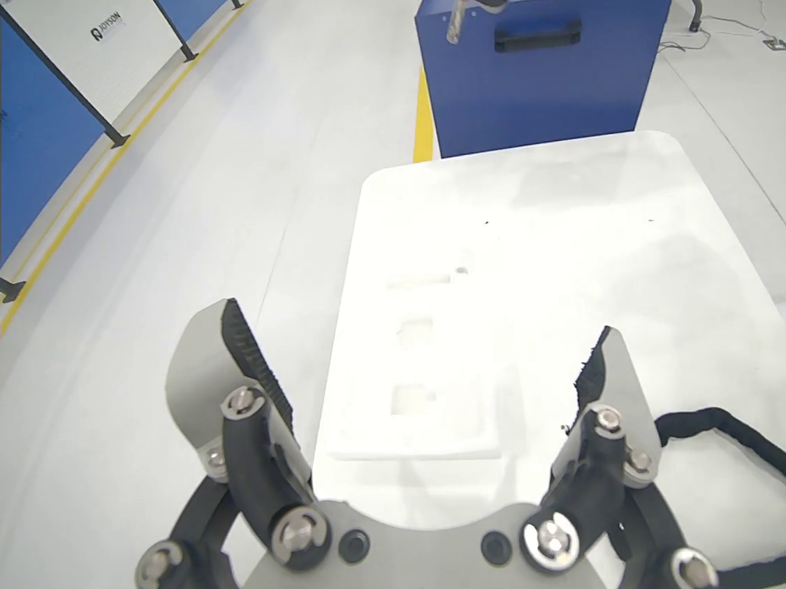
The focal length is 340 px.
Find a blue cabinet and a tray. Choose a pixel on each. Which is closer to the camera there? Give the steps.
Blue cabinet: pixel (538, 72), depth ≈ 58.7 cm
Tray: pixel (412, 444), depth ≈ 37.2 cm
Depths: 37.2 < 58.7
Closer: tray
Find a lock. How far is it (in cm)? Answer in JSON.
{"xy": [776, 476], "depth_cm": 31.1}
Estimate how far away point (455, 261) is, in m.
0.494
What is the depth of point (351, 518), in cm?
6.3
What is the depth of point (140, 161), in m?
2.300
